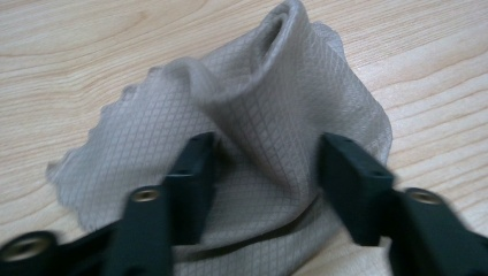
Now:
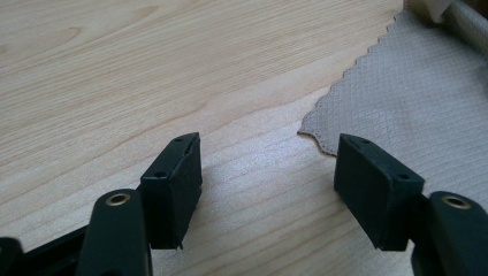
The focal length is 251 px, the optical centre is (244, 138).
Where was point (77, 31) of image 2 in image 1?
[204, 0]
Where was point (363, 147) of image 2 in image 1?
on the gripper
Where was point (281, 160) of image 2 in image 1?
[420, 130]
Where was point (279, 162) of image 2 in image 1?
[418, 132]
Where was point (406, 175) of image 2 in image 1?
on the gripper
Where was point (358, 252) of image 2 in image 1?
out of view
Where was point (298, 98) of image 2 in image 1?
[428, 74]
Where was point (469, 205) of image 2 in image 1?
on the gripper
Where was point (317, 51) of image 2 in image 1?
[440, 29]
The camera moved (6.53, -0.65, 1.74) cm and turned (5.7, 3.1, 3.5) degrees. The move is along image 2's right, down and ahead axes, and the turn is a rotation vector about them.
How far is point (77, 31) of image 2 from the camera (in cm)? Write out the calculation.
Same point in image 1: (204, 0)
Lens distortion: small
With the camera's turn undone = (204, 0) rotated by (-5.7, -3.1, -3.5) degrees = (185, 33)
Disparity in x = 185 - 77 = 108 px
Pixels from centre = 185 - 244 = -59 px
Depth = (focal length × move right - pixels from centre × move ahead) / disparity = (251 × 6.53 - (-59) × 1.74) / 108 = (1639.03 - (-102.66)) / 108 = 1741.69 / 108 = 16.1 cm
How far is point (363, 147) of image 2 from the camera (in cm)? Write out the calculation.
Same point in image 1: it moves with the camera, so can't triangulate
Depth by eye ≈ 8.1 cm
